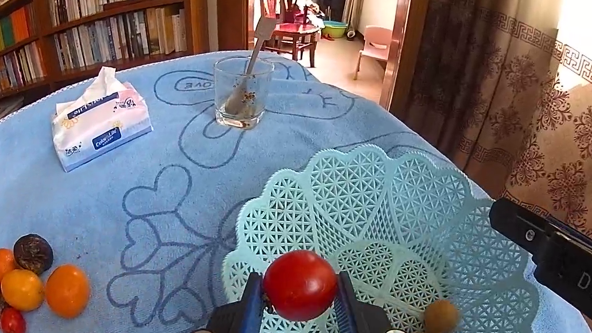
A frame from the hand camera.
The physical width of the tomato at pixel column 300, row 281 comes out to three centimetres.
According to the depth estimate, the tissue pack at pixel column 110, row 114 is twenty-nine centimetres from the camera.
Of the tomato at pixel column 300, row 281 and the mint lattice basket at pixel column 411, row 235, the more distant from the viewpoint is the mint lattice basket.
